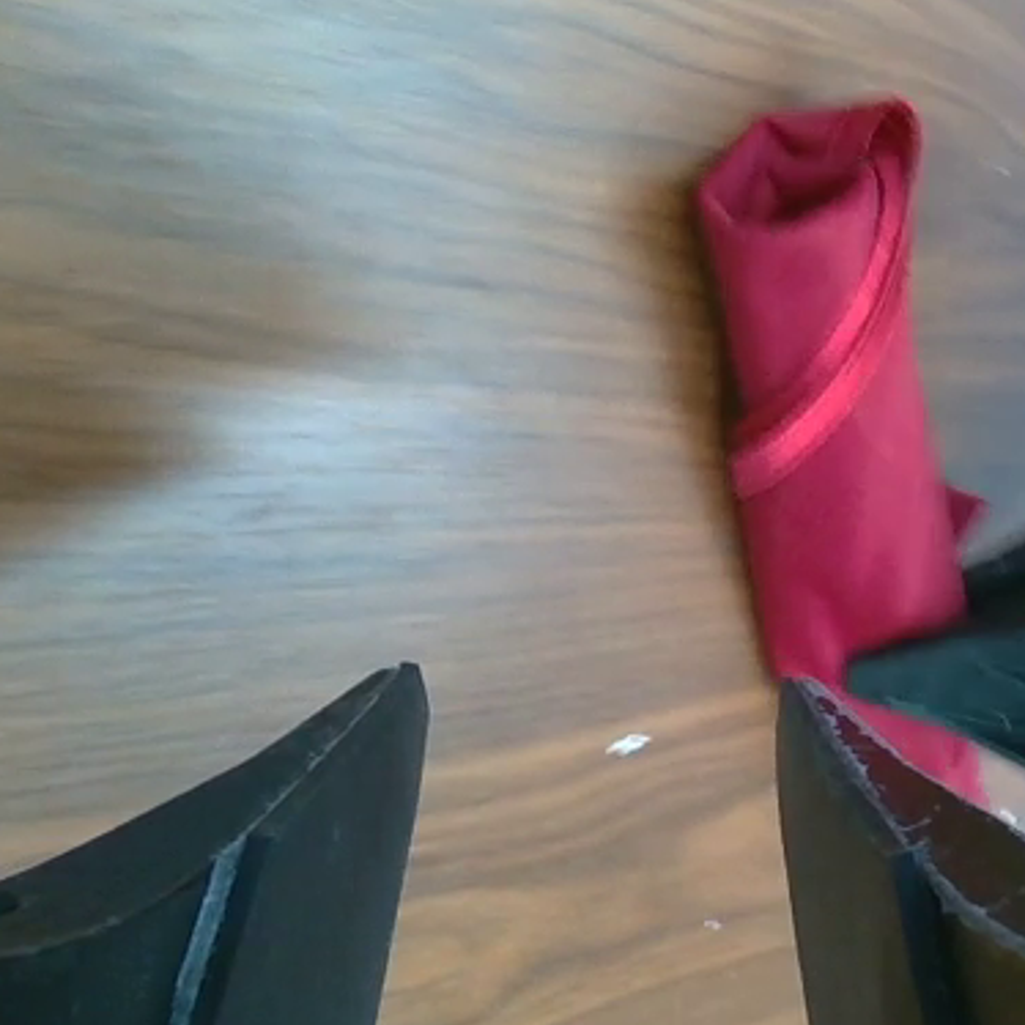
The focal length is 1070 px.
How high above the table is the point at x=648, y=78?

Approx. 0.0 centimeters

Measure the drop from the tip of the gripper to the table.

Approx. 7.1 centimeters

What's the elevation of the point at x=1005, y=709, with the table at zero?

Approx. 5.4 centimeters

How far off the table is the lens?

Approx. 17.3 centimeters

